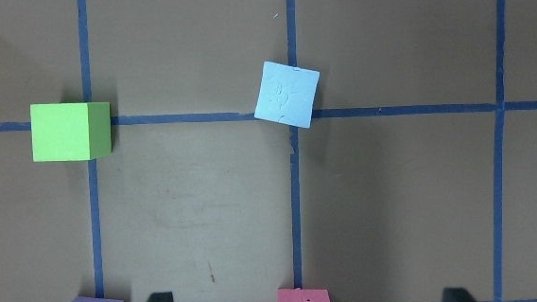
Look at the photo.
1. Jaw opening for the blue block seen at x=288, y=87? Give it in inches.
2.2 inches.
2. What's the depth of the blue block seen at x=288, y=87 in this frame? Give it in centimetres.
45.6 centimetres.
